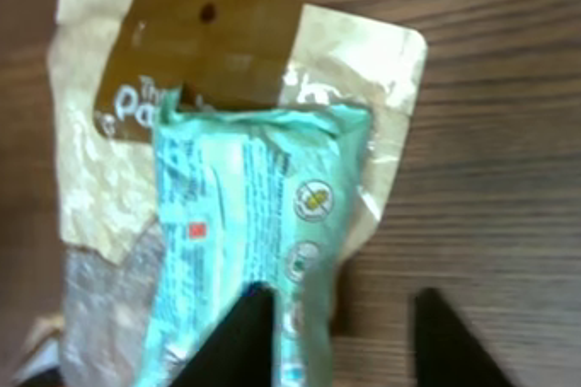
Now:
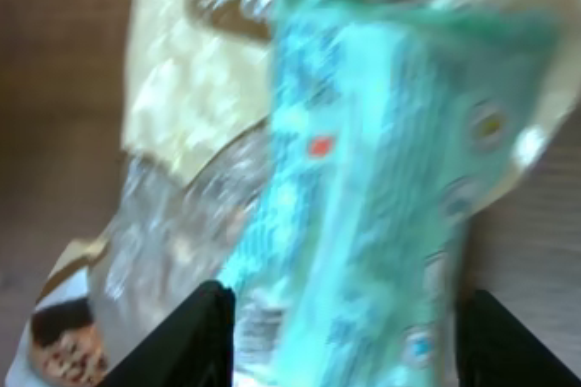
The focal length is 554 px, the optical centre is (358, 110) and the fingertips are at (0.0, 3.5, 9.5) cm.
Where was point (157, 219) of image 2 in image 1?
[100, 293]
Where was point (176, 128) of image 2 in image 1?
[102, 220]
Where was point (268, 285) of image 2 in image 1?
[177, 342]
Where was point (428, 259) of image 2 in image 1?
[287, 308]
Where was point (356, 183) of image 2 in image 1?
[230, 253]
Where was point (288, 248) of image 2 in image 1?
[188, 310]
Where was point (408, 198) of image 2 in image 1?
[269, 261]
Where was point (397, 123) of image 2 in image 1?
[254, 204]
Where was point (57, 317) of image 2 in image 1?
[33, 383]
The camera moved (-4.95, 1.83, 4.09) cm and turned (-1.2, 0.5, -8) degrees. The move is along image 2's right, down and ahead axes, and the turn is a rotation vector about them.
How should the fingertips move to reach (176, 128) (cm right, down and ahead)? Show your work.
Match in image 1: (102, 220)
Lens distortion: small
Without the rotation = (102, 220) rotated by (1.2, -0.5, 8) degrees = (85, 171)
Disparity in x = 85 − 176 = -91 px
Pixels from centre = 85 − 358 = -273 px
Depth = (focal length × move right − pixels from centre × move ahead) / disparity = (554 × (-4.95) − (-273) × 4.09) / (-91) = (-2742.3 − (-1116.57)) / (-91) = -1625.73 / (-91) = 17.9 cm
Right of the camera = (x − centre x) × depth / focal length = (176 − 358) × 17.9 / 554 = -5.9 cm
Down from the camera = (y − centre y) × depth / focal length = (128 − 110) × 17.9 / 554 = 0.6 cm
Offset = (right, down, depth) − fingertips = (-5.9, 0.6, 17.9) − (0.0, 3.5, 9.5) = (-5.9, -2.9, 8.4) cm
Would the fingertips close on that exact spot? no
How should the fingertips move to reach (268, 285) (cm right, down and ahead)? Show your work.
Match in image 1: (177, 342)
Lens distortion: small
Without the rotation = (177, 342) rotated by (1.2, -0.5, 8) degrees = (144, 302)
Disparity in x = 144 − 268 = -124 px
Pixels from centre = 144 − 358 = -214 px
Depth = (focal length × move right − pixels from centre × move ahead) / disparity = (554 × (-4.95) − (-214) × 4.09) / (-124) = (-2742.3 − (-875.26)) / (-124) = -1867.04 / (-124) = 15.1 cm
Right of the camera = (x − centre x) × depth / focal length = (268 − 358) × 15.1 / 554 = -2.5 cm
Down from the camera = (y − centre y) × depth / focal length = (285 − 110) × 15.1 / 554 = 4.8 cm
Offset = (right, down, depth) − fingertips = (-2.5, 4.8, 15.1) − (0.0, 3.5, 9.5) = (-2.5, 1.3, 5.6) cm
Would the fingertips close on that exact spot? no
